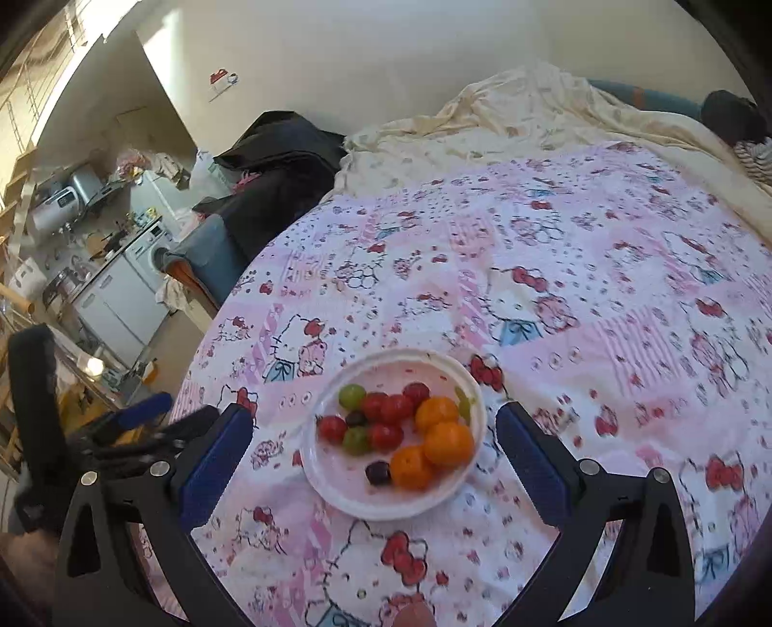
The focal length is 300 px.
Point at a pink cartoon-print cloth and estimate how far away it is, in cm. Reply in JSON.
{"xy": [599, 293], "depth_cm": 28.8}
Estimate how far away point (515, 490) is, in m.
0.20
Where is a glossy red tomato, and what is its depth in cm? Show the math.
Pixel: (384, 436)
Edge pixels: (369, 437), (403, 437)
Size in pixels = 403 - 369 = 34 px
Physical size ~ 3.4 cm
Distance = focal length * physical size / size in pixels = 300 * 3.4 / 34 = 30.0 cm
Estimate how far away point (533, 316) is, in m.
0.31
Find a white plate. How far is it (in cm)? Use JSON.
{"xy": [336, 475], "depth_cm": 28.2}
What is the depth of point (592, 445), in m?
0.20
